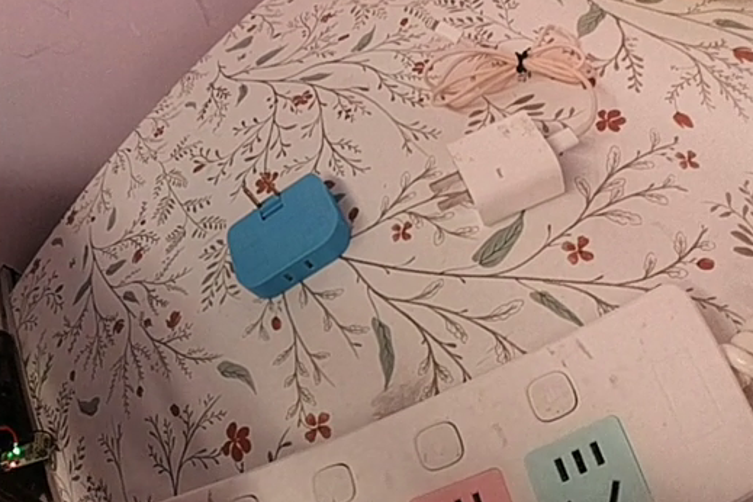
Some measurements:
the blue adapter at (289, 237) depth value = 25cm
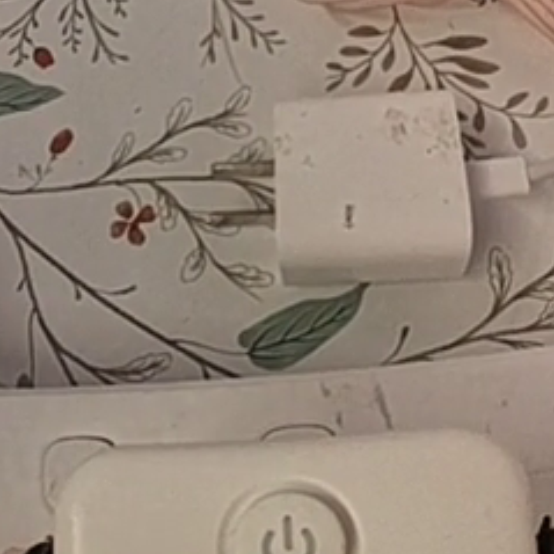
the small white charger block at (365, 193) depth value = 17cm
